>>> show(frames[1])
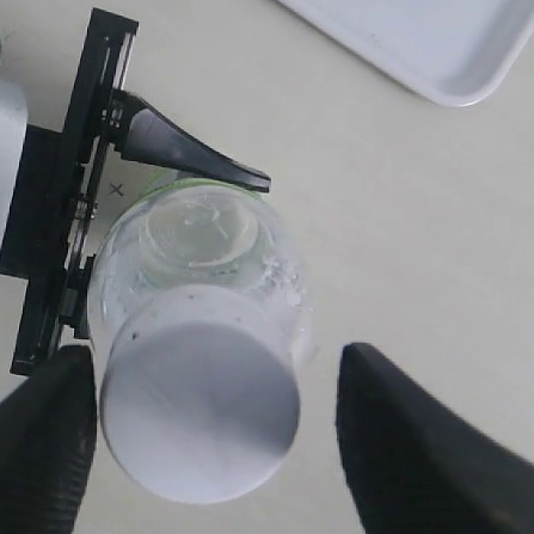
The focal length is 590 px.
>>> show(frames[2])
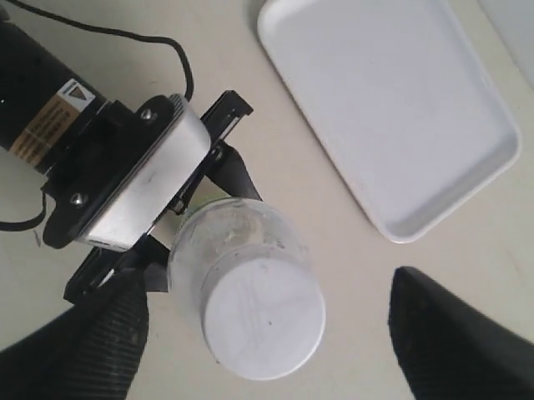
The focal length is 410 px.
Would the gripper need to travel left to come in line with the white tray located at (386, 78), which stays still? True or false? False
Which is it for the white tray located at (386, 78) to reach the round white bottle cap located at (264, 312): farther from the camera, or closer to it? Closer
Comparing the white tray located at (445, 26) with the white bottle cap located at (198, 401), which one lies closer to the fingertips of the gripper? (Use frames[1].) The white bottle cap
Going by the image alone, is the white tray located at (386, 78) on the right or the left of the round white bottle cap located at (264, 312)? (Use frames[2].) Right
